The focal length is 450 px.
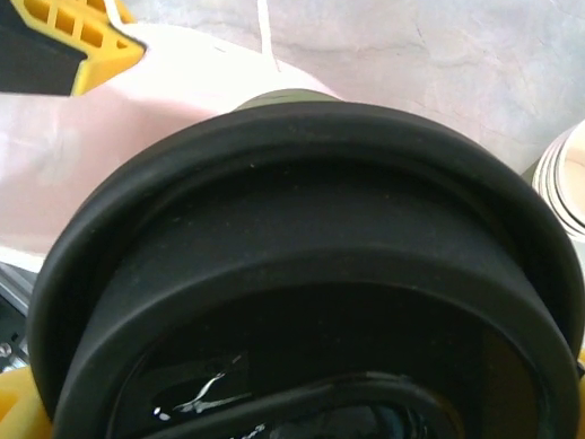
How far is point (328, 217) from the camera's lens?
0.175 feet

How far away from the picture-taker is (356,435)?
70mm

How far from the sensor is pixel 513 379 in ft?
0.205

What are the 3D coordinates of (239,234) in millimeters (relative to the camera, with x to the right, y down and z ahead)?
(-6, 2, 54)

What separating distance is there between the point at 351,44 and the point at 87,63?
33.2 centimetres

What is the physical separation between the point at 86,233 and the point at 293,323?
3.0 cm

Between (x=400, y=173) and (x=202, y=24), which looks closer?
(x=400, y=173)

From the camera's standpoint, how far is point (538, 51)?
432 mm

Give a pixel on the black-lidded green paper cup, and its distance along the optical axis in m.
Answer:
(307, 268), 0.050 m

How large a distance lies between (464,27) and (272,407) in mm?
483

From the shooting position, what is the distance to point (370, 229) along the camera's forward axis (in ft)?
0.170

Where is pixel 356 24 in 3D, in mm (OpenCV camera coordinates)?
(69, -211, 468)

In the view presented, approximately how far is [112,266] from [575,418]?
0.238 ft

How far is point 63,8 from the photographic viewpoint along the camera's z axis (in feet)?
0.633

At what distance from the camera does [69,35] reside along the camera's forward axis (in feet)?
0.638

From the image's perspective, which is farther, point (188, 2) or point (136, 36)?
point (188, 2)

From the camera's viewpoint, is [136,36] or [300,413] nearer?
[300,413]

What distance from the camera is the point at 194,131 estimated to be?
5.9cm
